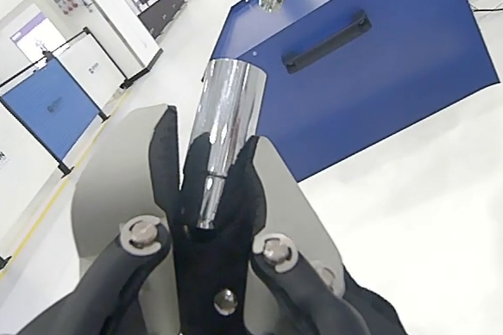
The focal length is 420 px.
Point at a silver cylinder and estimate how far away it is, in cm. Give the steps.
Location: (228, 111)
Edge pixels: (200, 227), (240, 60)
Span in the image = sqrt((240 - 200)^2 + (227 - 60)^2) = 172 px
Real span: about 5.1 cm
Distance = focal length * real span / span in the image = 420 * 5.1 / 172 = 12.5 cm
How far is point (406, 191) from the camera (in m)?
0.521
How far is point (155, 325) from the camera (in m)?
0.089
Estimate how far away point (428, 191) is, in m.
0.500
